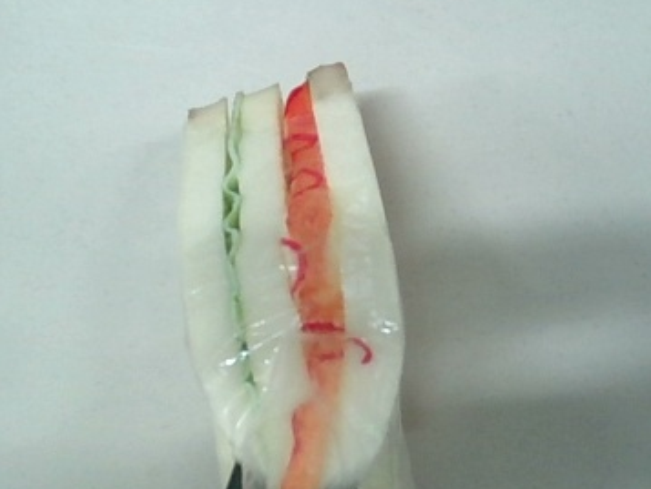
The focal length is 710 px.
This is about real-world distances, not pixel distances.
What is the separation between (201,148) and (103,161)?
63 millimetres

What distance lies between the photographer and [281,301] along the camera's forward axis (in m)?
0.159

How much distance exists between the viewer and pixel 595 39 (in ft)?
0.718

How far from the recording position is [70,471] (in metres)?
0.260

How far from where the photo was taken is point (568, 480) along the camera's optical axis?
0.245m

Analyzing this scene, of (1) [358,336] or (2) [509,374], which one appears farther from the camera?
(2) [509,374]

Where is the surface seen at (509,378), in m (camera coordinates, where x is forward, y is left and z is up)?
(0.240, -0.063, -0.046)

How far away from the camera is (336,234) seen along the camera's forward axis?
0.165 meters

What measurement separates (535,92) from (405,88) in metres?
0.041

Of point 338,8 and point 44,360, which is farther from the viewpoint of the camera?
point 44,360

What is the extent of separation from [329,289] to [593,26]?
0.421 feet

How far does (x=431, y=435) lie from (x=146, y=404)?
101mm

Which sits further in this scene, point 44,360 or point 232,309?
point 44,360

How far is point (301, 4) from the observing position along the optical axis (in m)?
0.225

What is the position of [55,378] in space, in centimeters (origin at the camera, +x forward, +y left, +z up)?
(25.4, 9.6, -4.8)

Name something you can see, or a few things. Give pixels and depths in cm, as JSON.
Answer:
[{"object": "sandwich", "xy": [294, 270], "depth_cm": 16.2}, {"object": "tray", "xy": [640, 86], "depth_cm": 22.0}]

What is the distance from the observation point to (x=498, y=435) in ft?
0.800

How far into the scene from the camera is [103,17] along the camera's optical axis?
0.756ft
